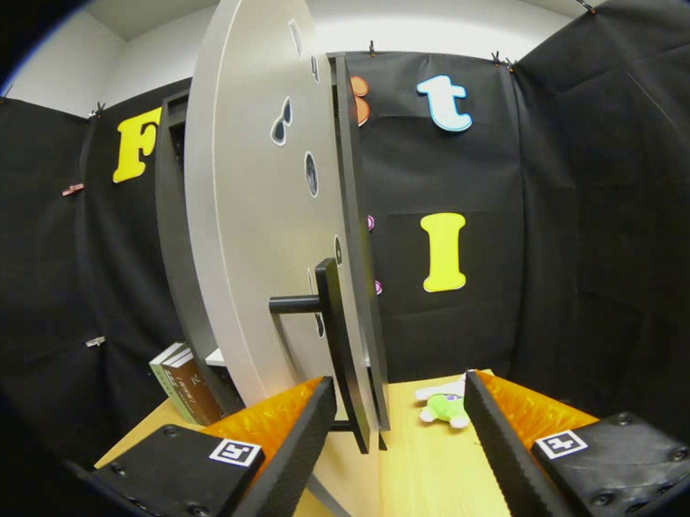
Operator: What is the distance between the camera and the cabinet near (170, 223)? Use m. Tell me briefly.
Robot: The depth of the cabinet near (170, 223) is 0.498 meters.
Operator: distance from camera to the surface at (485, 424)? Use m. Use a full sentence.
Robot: The z-distance from the camera to the surface at (485, 424) is 0.095 meters.
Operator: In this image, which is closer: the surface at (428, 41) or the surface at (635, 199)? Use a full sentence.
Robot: Comparing the surface at (428, 41) with the surface at (635, 199), the nearer to the camera is the surface at (635, 199).
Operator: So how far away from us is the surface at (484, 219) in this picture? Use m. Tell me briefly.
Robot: The surface at (484, 219) is at a depth of 0.835 meters.
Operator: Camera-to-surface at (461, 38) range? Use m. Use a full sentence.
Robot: The camera sees the surface at (461, 38) at a depth of 0.727 meters.
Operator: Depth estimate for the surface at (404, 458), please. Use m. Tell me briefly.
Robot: The surface at (404, 458) is at a depth of 0.507 meters.
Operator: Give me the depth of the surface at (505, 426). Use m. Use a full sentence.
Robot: Along the camera's viewing axis, the surface at (505, 426) is 0.079 meters out.
